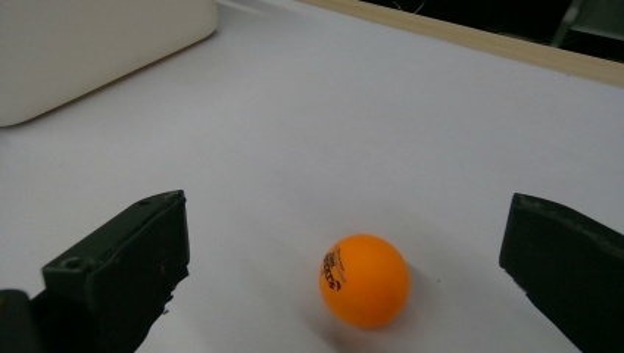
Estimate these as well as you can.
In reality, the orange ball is 1.5 in wide.
